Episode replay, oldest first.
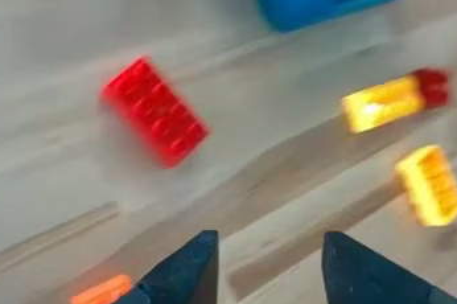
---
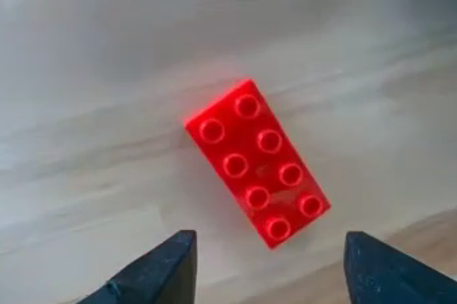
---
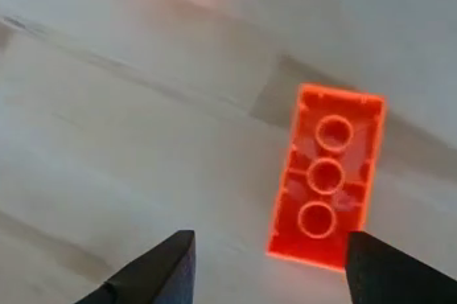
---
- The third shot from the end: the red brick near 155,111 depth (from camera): 26.2 centimeters
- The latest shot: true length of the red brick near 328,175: 6.5 centimeters
